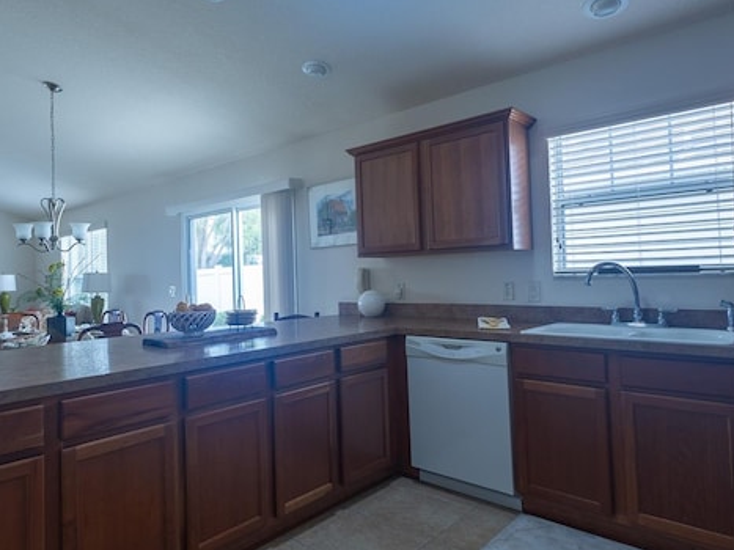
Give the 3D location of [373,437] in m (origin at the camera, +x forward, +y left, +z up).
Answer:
(2.69, -0.03, -0.93)

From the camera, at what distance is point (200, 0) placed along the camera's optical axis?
99.8 inches

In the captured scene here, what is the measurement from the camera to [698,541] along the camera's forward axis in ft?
6.18

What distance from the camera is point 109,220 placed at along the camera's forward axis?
6777 millimetres

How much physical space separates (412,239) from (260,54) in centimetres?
157

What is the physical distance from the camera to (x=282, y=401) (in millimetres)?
2198

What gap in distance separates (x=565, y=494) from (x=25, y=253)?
31.8ft

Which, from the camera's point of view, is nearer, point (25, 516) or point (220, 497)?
point (25, 516)

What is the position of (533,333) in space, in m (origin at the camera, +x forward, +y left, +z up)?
(2.29, -0.81, -0.29)

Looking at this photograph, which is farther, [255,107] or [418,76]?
[255,107]

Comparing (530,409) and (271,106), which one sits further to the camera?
(271,106)

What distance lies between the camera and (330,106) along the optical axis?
3.54m

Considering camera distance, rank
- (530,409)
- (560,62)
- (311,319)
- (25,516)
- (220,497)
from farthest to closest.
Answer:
(311,319)
(560,62)
(530,409)
(220,497)
(25,516)

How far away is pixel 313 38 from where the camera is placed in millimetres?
2780

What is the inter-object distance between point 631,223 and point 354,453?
199 centimetres

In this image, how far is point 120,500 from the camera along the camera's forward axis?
1.66 m

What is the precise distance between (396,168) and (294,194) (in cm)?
137

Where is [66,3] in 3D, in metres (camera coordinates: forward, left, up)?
(2.70, 1.77, 1.60)

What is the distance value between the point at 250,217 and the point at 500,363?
3.35m

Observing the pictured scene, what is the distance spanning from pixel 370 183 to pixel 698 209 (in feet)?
6.43

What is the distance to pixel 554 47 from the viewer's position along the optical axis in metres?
2.64

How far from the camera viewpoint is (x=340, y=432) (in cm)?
250

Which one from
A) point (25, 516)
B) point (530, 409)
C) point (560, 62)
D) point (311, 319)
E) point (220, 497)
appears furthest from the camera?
point (311, 319)
